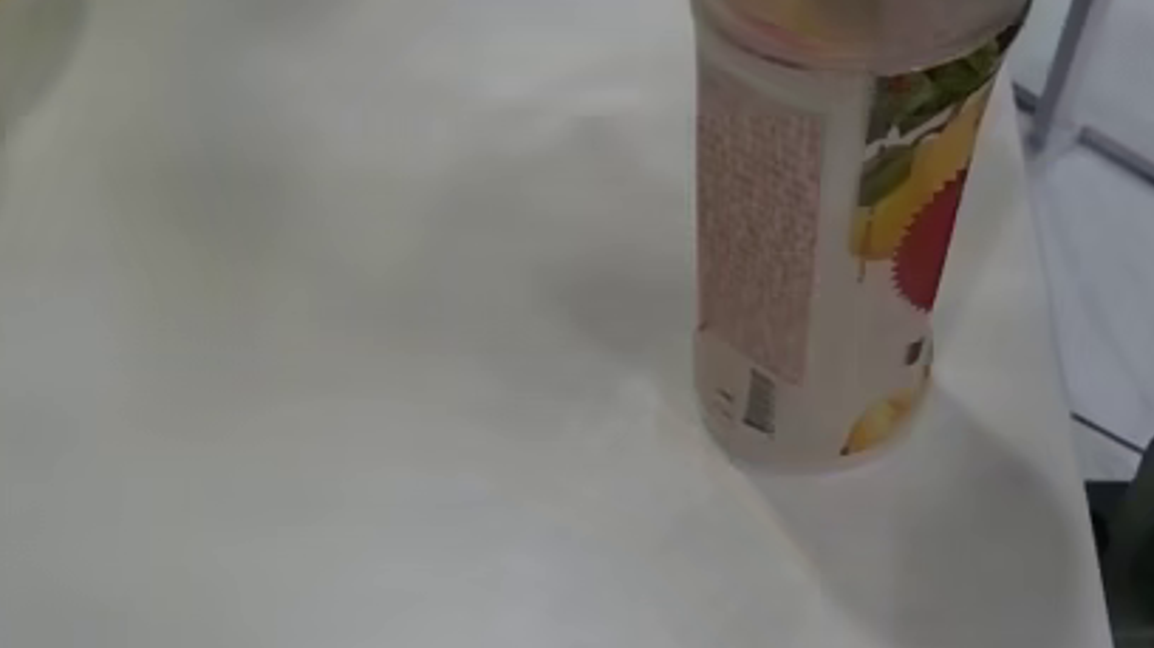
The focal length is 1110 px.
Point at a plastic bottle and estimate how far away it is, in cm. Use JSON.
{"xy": [849, 111], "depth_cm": 21.1}
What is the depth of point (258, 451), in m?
0.345
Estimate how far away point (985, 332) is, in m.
0.343
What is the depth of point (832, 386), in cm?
28.4
